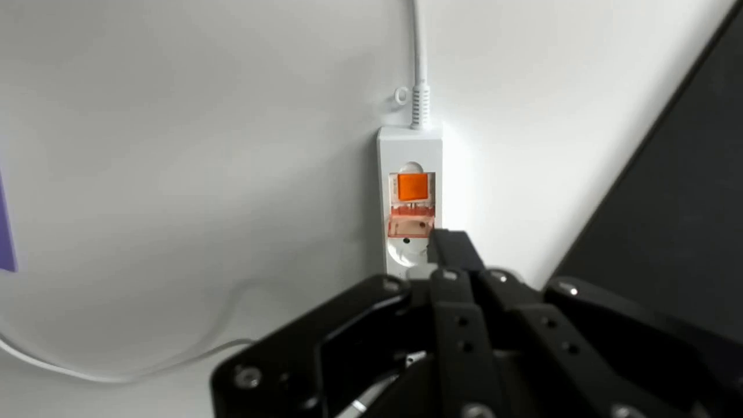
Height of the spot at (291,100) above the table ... 0.00m
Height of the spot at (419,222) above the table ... 0.03m
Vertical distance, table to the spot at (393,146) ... 0.04m
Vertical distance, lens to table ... 0.32m
